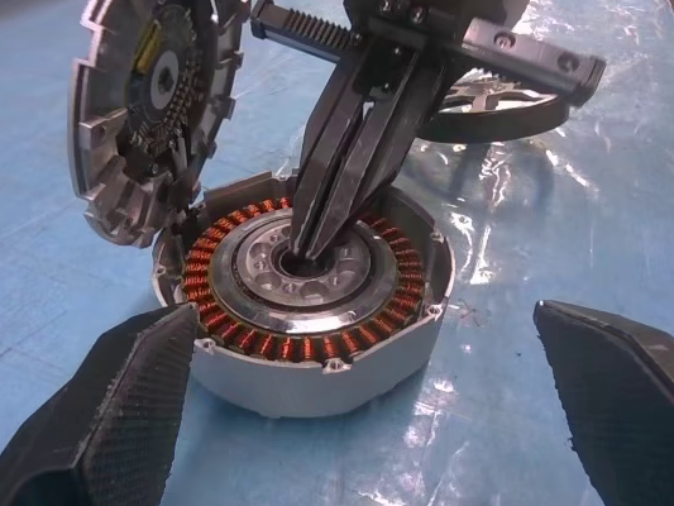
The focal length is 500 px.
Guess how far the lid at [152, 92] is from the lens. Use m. 0.127 m
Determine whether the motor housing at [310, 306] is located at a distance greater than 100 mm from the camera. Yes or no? Yes
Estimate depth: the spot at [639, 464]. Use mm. 71 mm
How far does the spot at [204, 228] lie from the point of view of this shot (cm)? 17.2 cm
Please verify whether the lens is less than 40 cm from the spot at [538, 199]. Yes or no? Yes
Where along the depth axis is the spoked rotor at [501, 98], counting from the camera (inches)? 10.3 in
